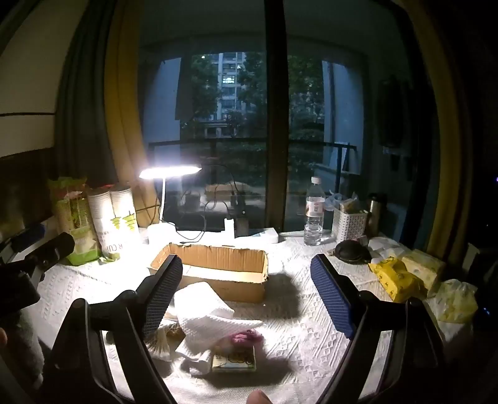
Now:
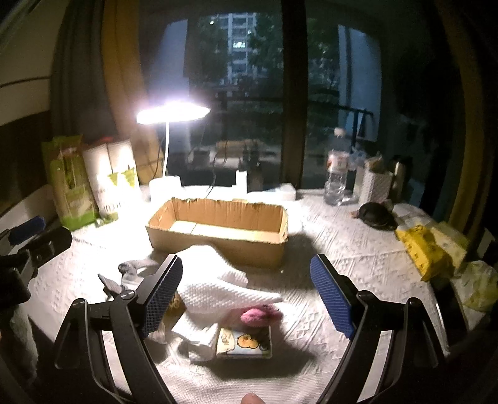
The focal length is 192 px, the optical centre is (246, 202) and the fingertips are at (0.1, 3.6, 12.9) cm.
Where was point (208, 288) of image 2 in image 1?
[203, 319]
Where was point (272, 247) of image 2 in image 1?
[254, 286]
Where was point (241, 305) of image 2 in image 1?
[231, 332]
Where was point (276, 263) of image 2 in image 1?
[259, 298]
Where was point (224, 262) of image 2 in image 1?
[216, 296]
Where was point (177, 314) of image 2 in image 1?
[179, 339]
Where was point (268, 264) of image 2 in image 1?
[252, 300]
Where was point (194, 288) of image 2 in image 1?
[193, 318]
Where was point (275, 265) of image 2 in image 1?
[258, 300]
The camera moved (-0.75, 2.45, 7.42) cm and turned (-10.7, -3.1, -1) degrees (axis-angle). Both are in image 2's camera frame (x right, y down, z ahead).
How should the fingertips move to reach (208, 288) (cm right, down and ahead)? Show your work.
In image 1: (203, 319)
Lens distortion: too large to triangulate
Estimated depth ≈ 21.8 cm
Right of the camera ≈ -4.7 cm
Down from the camera ≈ 10.6 cm
From the fingertips = (right, down, depth) - fingertips = (-4.7, 10.6, 21.8) - (0.1, 3.6, 12.9) = (-4.8, 7.0, 8.9) cm
Would closing now pinch that exact spot? no
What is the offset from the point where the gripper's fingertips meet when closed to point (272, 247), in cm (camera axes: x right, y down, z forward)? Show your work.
In image 1: (254, 286)
Lens distortion: small
With the camera's turn undone = (254, 286) rotated by (10.7, 3.1, 1) degrees = (263, 246)
Shift in x = 263 - 272 = -9 px, too small to triangulate
Estimated depth ≈ 28.7 cm
Right of the camera ≈ 4.0 cm
Down from the camera ≈ 6.9 cm
From the fingertips = (right, down, depth) - fingertips = (4.0, 6.9, 28.7) - (0.1, 3.6, 12.9) = (3.9, 3.3, 15.8) cm
Would closing now pinch that exact spot? no
